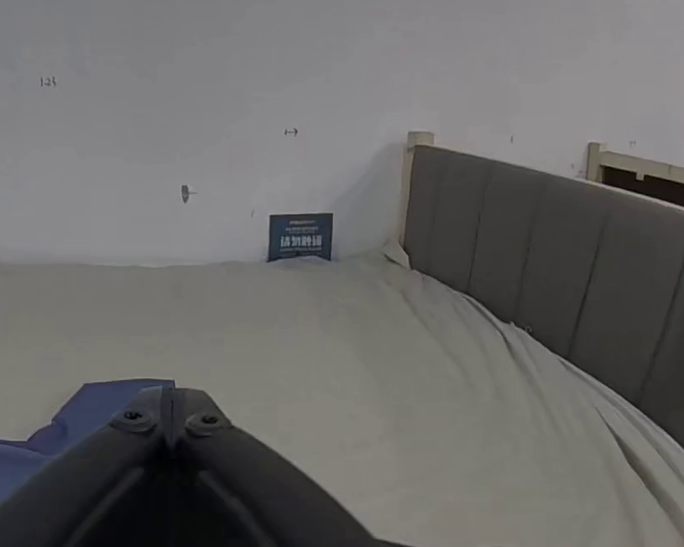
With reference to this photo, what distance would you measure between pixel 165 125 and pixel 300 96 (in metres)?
0.35

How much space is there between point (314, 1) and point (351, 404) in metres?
0.96

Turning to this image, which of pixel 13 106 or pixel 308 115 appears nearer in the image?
pixel 13 106

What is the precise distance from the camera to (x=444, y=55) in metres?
1.29

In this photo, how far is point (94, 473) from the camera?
0.07m

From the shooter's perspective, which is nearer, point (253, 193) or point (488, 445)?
point (488, 445)

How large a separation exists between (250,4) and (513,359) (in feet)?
3.17

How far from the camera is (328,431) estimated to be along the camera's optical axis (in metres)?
0.61

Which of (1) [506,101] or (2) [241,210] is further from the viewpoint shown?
(1) [506,101]

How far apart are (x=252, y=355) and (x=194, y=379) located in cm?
11.8

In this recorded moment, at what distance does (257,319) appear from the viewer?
35.12 inches

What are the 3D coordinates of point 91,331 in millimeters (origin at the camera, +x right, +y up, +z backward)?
(-427, -115, -753)

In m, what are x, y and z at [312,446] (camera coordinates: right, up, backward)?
(-0.026, -0.216, -0.584)

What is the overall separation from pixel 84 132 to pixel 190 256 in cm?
41.7

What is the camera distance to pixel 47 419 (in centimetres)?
51.9

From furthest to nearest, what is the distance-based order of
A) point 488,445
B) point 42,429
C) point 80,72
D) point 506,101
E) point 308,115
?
point 506,101, point 308,115, point 80,72, point 488,445, point 42,429

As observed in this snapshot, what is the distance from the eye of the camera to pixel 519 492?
0.53 m

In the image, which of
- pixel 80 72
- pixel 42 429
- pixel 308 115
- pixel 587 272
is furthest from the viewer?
pixel 308 115

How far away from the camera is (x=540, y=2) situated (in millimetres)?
1376

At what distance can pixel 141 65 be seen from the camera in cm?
97.7

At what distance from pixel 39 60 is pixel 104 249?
1.666ft

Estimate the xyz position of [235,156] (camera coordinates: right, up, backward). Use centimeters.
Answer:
(-26.0, 29.2, -114.5)

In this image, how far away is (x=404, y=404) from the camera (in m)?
0.68
